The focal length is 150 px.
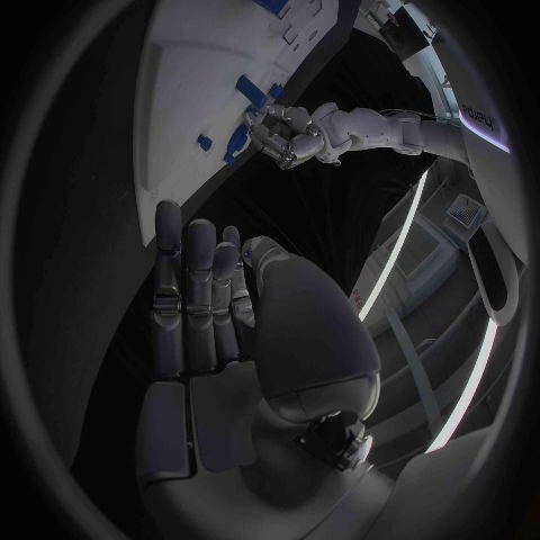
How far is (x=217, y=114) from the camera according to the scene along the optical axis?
0.136m

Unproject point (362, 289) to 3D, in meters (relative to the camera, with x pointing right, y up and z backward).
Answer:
(1.879, -0.314, -2.580)

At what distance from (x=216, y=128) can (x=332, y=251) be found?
1.032 metres

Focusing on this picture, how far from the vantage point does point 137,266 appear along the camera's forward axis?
0.643ft

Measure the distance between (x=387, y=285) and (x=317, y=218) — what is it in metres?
2.071

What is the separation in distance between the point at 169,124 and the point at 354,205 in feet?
4.058

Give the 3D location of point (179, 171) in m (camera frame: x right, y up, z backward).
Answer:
(-0.107, 0.098, -0.156)

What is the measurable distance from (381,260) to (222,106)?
3.317m

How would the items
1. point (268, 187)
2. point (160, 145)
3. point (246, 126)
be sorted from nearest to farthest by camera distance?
point (160, 145)
point (246, 126)
point (268, 187)

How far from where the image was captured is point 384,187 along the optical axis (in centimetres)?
105.0

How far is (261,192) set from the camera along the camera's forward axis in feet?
2.237

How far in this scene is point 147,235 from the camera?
174 mm

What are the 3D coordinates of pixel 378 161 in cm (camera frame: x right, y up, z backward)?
(90.6, 69.6, -90.1)

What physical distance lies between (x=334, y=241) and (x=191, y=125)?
42.24 inches

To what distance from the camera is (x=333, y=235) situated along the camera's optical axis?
0.999 meters

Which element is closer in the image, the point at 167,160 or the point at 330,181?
the point at 167,160

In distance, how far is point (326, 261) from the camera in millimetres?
1033

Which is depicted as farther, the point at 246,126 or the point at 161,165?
the point at 246,126

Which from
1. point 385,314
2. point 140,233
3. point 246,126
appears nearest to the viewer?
point 140,233

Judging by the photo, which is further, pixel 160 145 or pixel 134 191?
pixel 134 191

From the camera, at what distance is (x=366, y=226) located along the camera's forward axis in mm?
1157

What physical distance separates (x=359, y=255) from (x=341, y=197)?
54.3 cm

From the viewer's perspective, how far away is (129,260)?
164 mm
